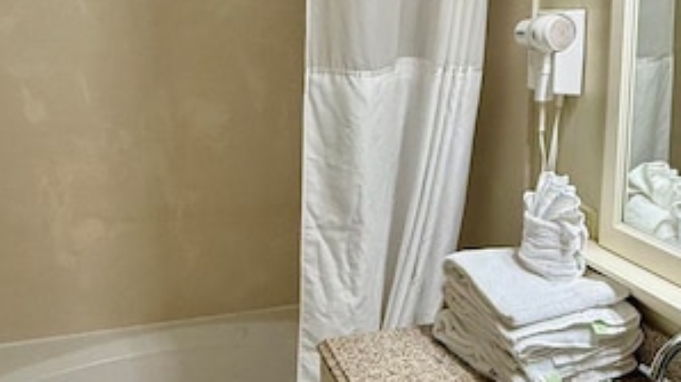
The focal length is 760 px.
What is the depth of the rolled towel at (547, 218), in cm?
143.4
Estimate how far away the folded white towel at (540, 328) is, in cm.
131.8
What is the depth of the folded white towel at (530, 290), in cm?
135.5
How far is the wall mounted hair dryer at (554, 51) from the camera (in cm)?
155.0
